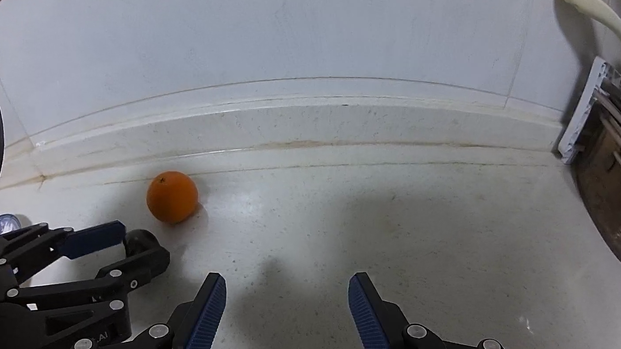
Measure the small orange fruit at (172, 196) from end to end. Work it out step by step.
Actual size: about 3.9 cm
Opposite edges: (172, 170), (172, 223)
Size in the image = 223 - 170 = 53 px
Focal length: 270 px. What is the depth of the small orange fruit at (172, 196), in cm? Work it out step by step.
Depth = focal length * actual size / size in the image = 270 * 3.9 / 53 = 19.9 cm
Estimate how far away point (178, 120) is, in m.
0.227
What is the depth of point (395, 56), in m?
0.198
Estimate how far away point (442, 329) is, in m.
0.138
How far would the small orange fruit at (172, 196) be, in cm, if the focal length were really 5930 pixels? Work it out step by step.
Depth = focal length * actual size / size in the image = 5930 * 3.9 / 53 = 436.4 cm
